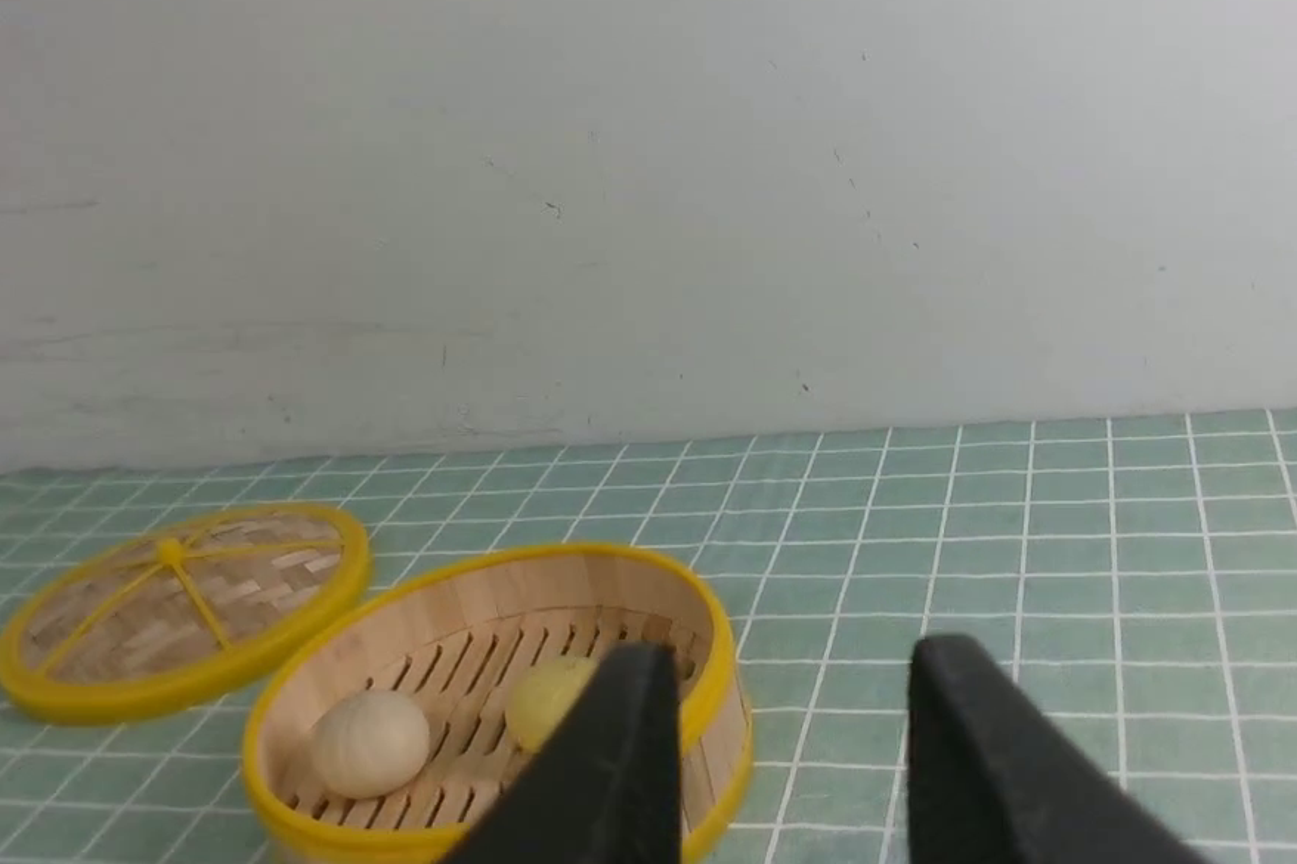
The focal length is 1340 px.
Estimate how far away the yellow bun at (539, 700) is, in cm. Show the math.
Actual span ≈ 4.8 cm
Opposite edges: (514, 735), (572, 657)
Span in pixels = √((572 - 514)² + (735 - 657)²) = 97 px
Distance from the camera = focal length × actual span / span in pixels = 1340 × 4.8 / 97 = 66.3 cm
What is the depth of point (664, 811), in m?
0.10
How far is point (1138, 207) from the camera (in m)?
0.83
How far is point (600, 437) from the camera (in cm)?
100.2
